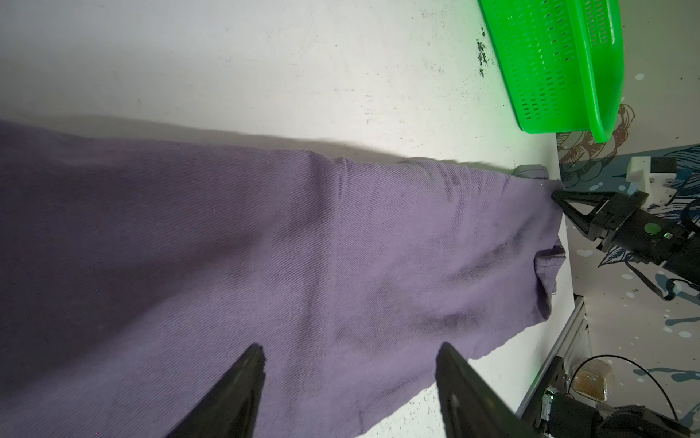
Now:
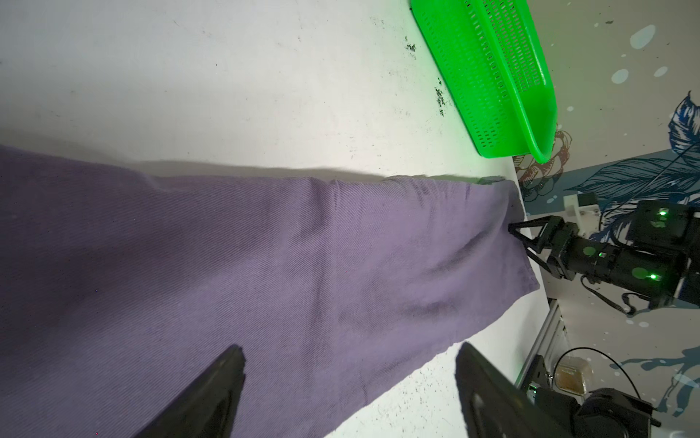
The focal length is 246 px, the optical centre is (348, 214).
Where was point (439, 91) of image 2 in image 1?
[481, 45]
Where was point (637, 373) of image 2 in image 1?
[665, 382]
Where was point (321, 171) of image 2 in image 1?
[325, 145]
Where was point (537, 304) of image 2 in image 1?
[562, 303]
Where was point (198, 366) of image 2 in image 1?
[139, 404]
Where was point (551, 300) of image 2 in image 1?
[577, 297]
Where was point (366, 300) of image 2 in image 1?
[373, 308]
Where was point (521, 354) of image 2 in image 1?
[539, 356]
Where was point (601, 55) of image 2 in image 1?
out of view
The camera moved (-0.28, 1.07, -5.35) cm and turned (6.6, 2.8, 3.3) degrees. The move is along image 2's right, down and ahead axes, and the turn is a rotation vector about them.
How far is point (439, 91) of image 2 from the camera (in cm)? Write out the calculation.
Same point in image 1: (481, 45)
Lens distortion: small, but non-square pixels can throw off triangulation
Depth by eye ≈ 41.9 cm
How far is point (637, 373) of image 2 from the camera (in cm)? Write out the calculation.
Same point in image 1: (665, 382)
Lens distortion: small, but non-square pixels can throw off triangulation
Depth by eye ≈ 57.3 cm
